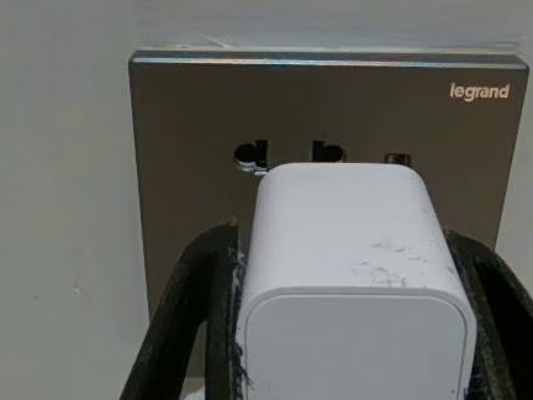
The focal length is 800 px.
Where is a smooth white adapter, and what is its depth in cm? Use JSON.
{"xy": [354, 319], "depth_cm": 8.4}
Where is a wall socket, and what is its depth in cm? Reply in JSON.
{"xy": [239, 112], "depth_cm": 16.5}
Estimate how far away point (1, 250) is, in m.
0.186
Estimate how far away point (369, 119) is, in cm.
16.7
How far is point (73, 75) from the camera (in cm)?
16.7
